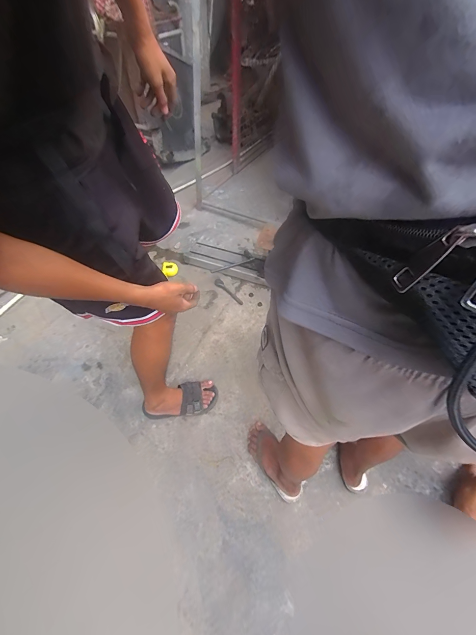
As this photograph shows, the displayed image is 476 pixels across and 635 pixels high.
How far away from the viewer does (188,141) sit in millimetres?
2229

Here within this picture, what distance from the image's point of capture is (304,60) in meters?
0.137

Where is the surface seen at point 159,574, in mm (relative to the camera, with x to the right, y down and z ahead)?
(-207, 675, 772)

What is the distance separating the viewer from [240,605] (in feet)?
2.426

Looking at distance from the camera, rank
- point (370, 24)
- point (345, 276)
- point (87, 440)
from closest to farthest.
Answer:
point (370, 24) → point (345, 276) → point (87, 440)

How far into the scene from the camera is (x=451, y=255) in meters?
0.130

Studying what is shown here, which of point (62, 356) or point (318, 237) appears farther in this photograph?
point (62, 356)

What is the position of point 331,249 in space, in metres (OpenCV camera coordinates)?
(0.064, -0.046, 0.200)

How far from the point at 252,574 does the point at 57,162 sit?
101.0 cm

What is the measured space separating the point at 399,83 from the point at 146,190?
65.5cm

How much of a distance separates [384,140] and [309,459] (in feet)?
1.870

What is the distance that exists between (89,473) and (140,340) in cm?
49.6

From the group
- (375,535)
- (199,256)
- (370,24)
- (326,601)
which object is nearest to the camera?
(370,24)

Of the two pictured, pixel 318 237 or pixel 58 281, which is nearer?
pixel 318 237

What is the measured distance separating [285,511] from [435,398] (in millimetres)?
842

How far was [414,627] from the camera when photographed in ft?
2.334

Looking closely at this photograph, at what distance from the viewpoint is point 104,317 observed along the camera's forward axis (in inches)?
26.06

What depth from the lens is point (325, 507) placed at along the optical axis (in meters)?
0.879

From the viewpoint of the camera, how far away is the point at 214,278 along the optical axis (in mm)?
1486

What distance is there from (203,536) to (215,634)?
0.640ft

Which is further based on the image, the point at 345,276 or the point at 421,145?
the point at 345,276

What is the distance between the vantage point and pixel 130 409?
3.485 ft

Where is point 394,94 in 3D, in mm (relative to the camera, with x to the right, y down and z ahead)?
(57, -81, 107)
